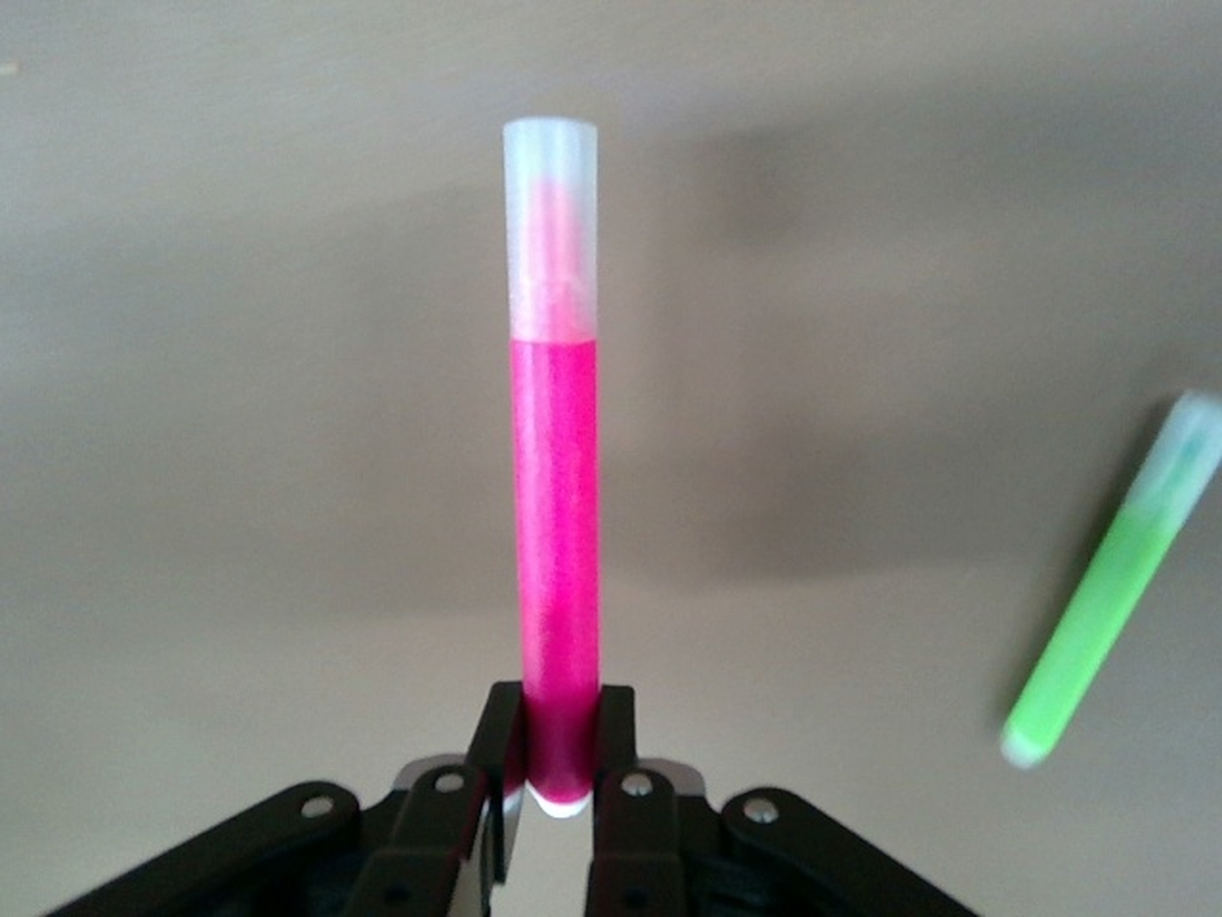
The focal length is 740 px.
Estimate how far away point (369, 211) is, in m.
0.20
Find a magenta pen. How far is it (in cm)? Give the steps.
Location: (550, 518)
Opposite edges: (550, 119), (556, 814)
Span in the image = √((556 − 550)² + (814 − 119)²) = 695 px
Actual span ≈ 12.8 cm
Depth = focal length × actual span ÷ span in the image = 740 × 12.8 ÷ 695 = 13.6 cm
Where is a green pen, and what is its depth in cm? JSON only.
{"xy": [1110, 579], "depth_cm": 21.7}
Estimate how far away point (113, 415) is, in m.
0.23
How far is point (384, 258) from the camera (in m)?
0.20
